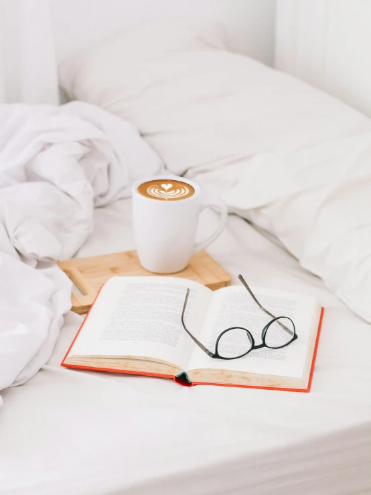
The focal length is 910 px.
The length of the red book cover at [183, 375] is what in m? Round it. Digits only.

0.28

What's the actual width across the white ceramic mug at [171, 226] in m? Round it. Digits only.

0.12

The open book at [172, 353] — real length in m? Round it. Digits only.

0.28

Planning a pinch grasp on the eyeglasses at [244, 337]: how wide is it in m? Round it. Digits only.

0.12

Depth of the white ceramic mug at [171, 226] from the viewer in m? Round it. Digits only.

1.22

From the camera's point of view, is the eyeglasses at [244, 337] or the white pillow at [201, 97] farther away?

white pillow

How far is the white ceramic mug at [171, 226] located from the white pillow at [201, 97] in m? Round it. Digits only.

0.47

